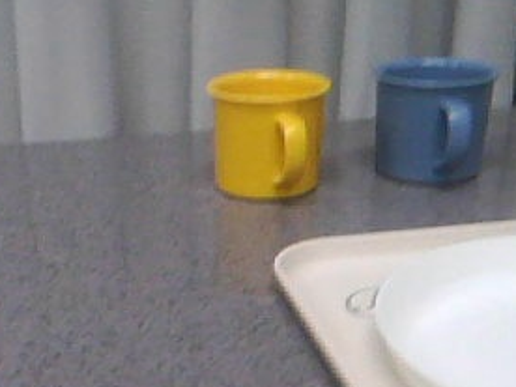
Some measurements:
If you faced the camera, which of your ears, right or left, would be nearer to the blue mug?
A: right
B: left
B
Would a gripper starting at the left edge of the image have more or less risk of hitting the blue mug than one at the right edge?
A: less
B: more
A
